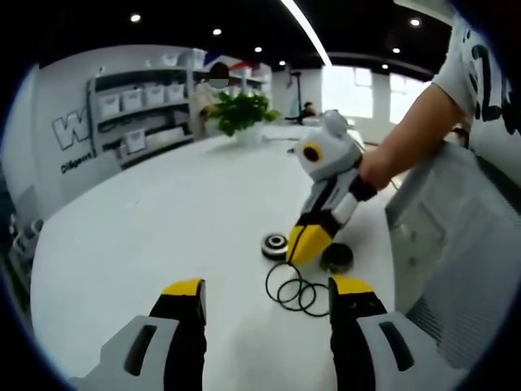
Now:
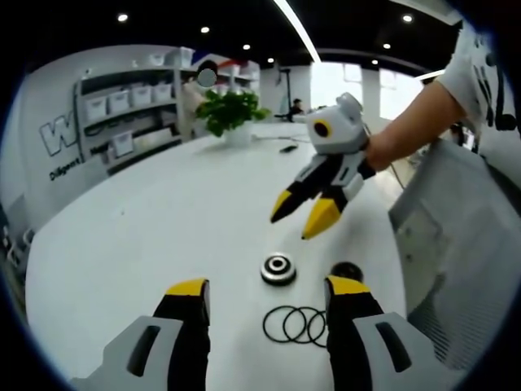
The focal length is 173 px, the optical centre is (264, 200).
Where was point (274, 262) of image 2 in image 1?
[273, 239]
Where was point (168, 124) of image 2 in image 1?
[180, 123]
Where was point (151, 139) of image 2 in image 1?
[164, 137]
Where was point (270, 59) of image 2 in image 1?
[282, 62]
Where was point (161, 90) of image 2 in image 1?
[174, 89]
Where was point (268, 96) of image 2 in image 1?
[279, 98]
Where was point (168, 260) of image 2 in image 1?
[181, 238]
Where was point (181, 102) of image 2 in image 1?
[193, 102]
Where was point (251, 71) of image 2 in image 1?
[263, 73]
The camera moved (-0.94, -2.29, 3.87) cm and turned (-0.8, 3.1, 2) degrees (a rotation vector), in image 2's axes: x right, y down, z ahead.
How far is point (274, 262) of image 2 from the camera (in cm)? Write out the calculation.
Match in image 1: (273, 239)
Lens distortion: small
Corrected for the turn = (273, 239) rotated by (0.8, -3.1, -2) degrees = (265, 236)
Shift in y = 236 - 262 = -26 px
Pixels from centre = 236 - 200 = 36 px
Depth = (focal length * move down - pixels from centre * move ahead) / shift = (173 * (-2.29) - 36 * 3.87) / (-26) = (-396.17 - 139.32) / (-26) = -535.49 / (-26) = 20.6 cm
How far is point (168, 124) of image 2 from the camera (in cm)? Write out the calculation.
Match in image 1: (180, 123)
Lens distortion: too large to triangulate
Estimated depth ~ 230.0 cm
